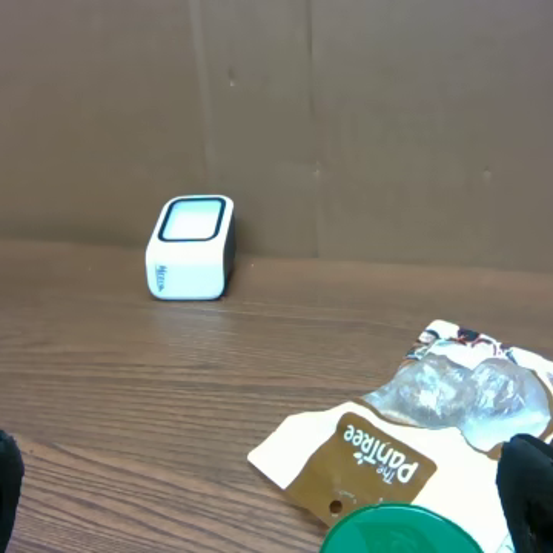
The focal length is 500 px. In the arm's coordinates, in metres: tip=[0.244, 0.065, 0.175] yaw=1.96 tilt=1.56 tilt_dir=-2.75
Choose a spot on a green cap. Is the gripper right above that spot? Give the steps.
Green cap: at (392, 527)
Going straight down, the gripper lands: below the picture
Offset right in the picture ≈ 0.043 m
Offset up in the picture ≈ 0.061 m
Picture right, in the arm's axes = (cos(yaw), sin(yaw)) = (cos(1.96), sin(1.96)) = (-0.379, 0.925)
Picture up, in the arm's axes = (-sin(yaw), cos(yaw)) = (-0.925, -0.379)
Move = offset right × picture right + offset up × picture up = 0.043 × (-0.379, 0.925) + 0.061 × (-0.925, -0.379) = (-0.073, 0.017) m
Target = tip + move = (0.244, 0.065) + (-0.073, 0.017) = (0.171, 0.082) m
Distance to move = √((-0.073)² + 0.017²) = 0.075 m
Lined up (within 0.02 m)? 0.075 ≥ 0.02, so no
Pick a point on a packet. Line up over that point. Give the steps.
Packet: at (401, 446)
Going straight down, the gripper lands: below the picture
Offset right in the picture ≈ 0.071 m
Offset up in the picture ≈ 0.152 m
Picture right, in the arm's axes = (cos(yaw), sin(yaw)) = (cos(1.96), sin(1.96)) = (-0.379, 0.925)
Picture up, in the arm's axes = (-sin(yaw), cos(yaw)) = (-0.925, -0.379)
Move = offset right × picture right + offset up × picture up = 0.071 × (-0.379, 0.925) + 0.152 × (-0.925, -0.379) = (-0.168, 0.008) m
Target = tip + move = (0.244, 0.065) + (-0.168, 0.008) = (0.076, 0.073) m
Distance to move = √((-0.168)² + 0.008²) = 0.168 m
Lined up before the move (within 0.02 m)? 0.168 ≥ 0.02, so no
